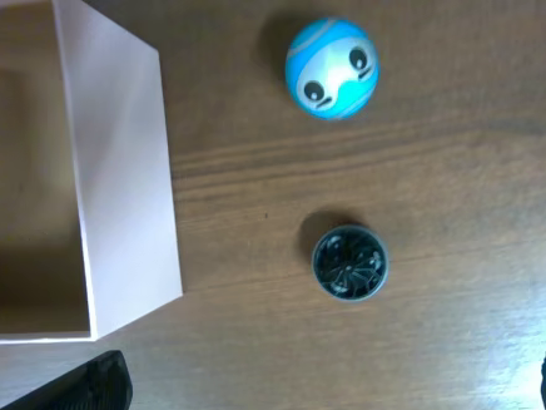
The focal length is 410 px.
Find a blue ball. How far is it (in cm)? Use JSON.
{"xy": [332, 58], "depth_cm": 23.5}
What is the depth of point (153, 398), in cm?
33.2
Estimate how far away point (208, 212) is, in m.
0.31
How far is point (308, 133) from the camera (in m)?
0.30
